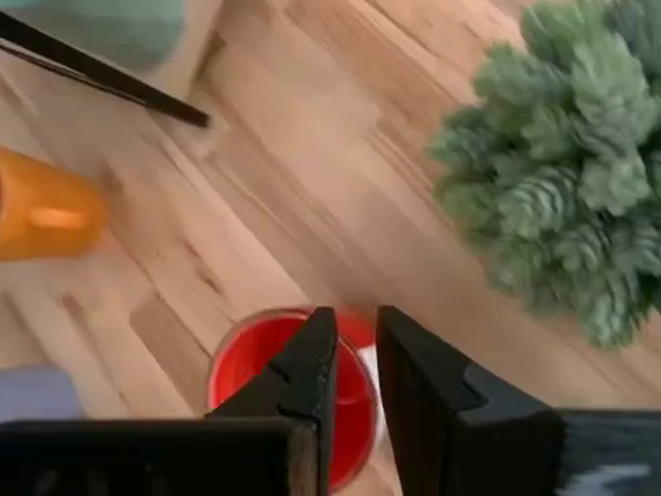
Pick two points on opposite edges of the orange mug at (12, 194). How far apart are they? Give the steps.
True size ≈ 7.6 cm
Edges: (10, 259), (14, 152)
Apparent size = √((14 − 10)² + (259 − 152)²) = 107 px
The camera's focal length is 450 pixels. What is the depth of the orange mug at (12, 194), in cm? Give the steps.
Distance from the camera = focal length × true size / apparent size = 450 × 7.6 / 107 = 32.0 cm
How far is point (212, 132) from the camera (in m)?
0.353
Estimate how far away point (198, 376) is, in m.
0.346
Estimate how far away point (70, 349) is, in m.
0.392
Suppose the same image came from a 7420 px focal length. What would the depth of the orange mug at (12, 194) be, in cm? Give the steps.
Distance from the camera = focal length × true size / apparent size = 7420 × 7.6 / 107 = 527.0 cm
